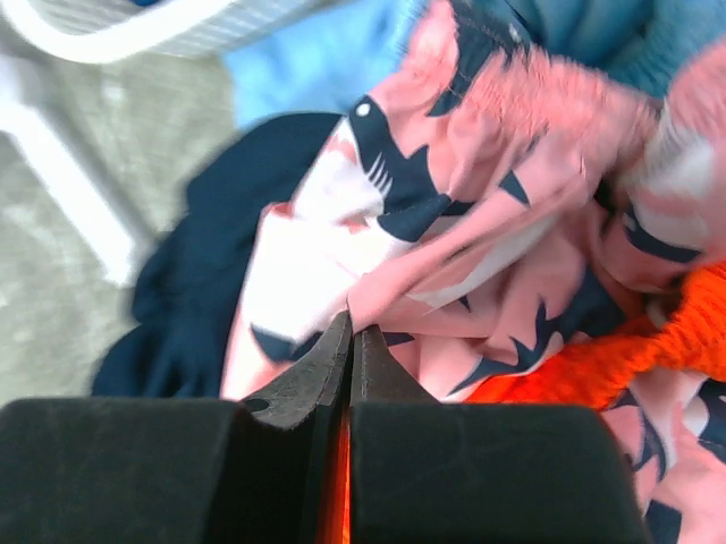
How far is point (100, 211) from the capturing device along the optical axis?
32.5 centimetres

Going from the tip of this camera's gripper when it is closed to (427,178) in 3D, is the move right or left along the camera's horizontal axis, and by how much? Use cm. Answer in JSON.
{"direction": "right", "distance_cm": 2.3}

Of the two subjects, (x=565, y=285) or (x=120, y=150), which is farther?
(x=120, y=150)

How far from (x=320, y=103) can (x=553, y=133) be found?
0.168 metres

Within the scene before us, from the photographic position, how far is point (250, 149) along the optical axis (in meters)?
0.195

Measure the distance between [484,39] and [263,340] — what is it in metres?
0.125

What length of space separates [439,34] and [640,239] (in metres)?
0.090

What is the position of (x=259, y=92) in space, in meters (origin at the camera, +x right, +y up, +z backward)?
(-0.073, 0.115, -0.286)

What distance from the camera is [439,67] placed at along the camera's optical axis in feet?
0.471

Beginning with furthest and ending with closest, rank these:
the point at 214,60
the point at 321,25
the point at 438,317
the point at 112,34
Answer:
the point at 214,60 → the point at 321,25 → the point at 112,34 → the point at 438,317

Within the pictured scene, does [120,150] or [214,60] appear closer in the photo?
[214,60]

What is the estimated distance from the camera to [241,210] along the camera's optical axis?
192 millimetres

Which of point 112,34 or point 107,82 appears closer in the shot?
point 112,34

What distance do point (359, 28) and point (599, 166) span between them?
178 mm

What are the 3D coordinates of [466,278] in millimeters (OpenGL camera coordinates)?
(30, -3, -140)

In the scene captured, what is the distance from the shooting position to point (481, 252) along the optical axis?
5.37 inches

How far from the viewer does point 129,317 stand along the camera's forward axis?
244mm

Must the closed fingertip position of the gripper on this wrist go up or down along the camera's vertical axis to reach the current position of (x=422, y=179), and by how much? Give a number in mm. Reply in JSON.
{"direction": "up", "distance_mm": 48}

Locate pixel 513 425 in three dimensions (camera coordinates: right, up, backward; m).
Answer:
(0.010, -0.011, -0.033)

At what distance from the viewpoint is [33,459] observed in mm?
31

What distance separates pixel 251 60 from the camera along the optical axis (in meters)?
0.282

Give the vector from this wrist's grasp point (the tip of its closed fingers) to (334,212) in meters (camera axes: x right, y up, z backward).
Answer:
(-0.007, 0.038, -0.002)

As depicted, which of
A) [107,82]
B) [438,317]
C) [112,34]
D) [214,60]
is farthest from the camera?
[107,82]

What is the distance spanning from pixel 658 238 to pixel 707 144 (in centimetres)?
3.0

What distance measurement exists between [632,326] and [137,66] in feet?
1.155

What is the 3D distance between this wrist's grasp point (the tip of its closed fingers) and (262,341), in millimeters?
36

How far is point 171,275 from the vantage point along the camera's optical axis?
25.7 cm
